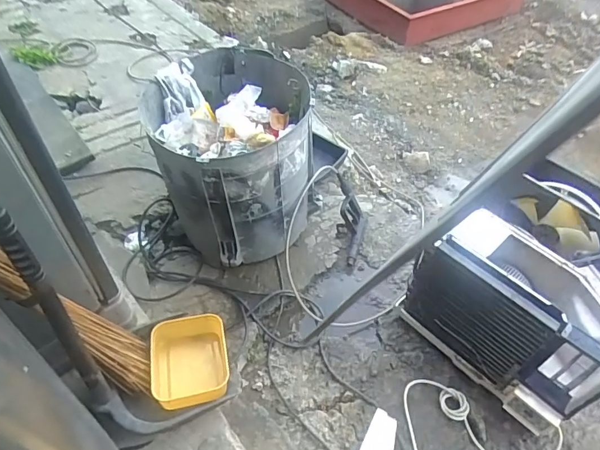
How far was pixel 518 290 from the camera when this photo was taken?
1.00m

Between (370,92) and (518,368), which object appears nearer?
(518,368)

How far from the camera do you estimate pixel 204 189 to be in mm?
1159

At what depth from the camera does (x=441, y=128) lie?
2.41 meters

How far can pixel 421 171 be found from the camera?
2176 millimetres

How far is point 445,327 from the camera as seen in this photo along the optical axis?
121.7 centimetres

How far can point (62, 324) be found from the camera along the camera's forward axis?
0.73 m

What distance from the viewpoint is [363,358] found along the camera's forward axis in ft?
4.16

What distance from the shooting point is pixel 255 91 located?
1398 millimetres

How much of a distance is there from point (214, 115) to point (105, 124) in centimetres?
71.3

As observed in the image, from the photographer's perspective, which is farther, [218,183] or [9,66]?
[9,66]

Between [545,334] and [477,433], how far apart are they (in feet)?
1.17

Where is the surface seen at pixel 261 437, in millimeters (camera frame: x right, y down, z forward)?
(-93, 517, 1060)

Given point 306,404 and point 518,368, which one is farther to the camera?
point 306,404

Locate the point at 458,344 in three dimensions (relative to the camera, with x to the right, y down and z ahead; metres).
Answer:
(0.455, 0.341, 1.206)

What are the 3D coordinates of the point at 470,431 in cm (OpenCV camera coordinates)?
(45.1, 54.6, 111.0)

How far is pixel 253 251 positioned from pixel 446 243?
23.83 inches

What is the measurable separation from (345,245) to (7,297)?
1032mm

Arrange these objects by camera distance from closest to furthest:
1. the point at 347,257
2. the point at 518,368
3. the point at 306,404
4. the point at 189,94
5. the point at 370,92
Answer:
the point at 518,368 < the point at 306,404 < the point at 189,94 < the point at 347,257 < the point at 370,92

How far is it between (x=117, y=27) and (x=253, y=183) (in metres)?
1.86

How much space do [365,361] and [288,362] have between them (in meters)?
0.23

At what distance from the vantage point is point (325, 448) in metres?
1.08

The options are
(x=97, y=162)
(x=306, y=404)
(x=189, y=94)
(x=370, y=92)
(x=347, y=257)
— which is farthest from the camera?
(x=370, y=92)
